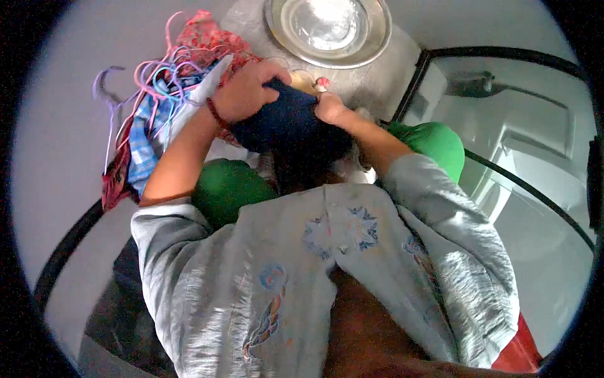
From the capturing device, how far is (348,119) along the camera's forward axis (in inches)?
13.59

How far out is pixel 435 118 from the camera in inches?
26.73

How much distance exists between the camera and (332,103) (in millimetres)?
370

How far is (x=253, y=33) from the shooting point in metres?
0.477

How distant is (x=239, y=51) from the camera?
42.4 centimetres

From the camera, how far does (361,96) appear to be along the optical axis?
24.75 inches

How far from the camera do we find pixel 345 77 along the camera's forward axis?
59.6 cm
